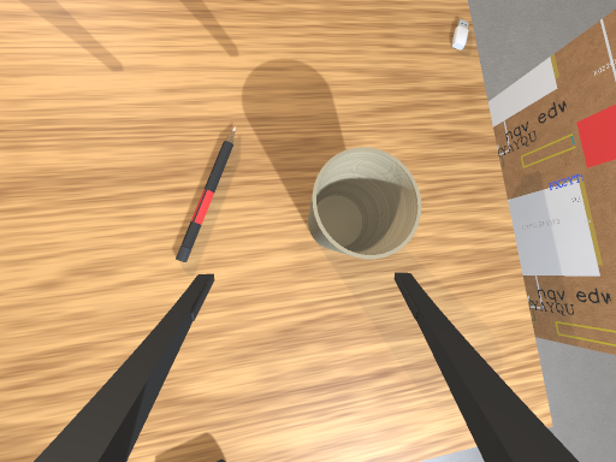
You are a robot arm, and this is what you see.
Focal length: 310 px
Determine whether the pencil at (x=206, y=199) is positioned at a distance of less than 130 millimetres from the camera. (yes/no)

No.

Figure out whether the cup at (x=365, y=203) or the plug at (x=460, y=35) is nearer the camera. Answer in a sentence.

From the camera's viewpoint, the closer of the plug at (x=460, y=35) and the cup at (x=365, y=203) is the cup.

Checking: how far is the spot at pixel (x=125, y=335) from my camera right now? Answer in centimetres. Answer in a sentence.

The camera sees the spot at pixel (x=125, y=335) at a depth of 28.1 centimetres.

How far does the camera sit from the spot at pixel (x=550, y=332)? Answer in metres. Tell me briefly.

The depth of the spot at pixel (x=550, y=332) is 0.658 metres.

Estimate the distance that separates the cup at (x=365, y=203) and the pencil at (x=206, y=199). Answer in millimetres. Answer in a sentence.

The Euclidean distance from the cup at (x=365, y=203) to the pencil at (x=206, y=199) measures 157 millimetres.

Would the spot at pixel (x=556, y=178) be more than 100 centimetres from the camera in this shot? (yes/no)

No.

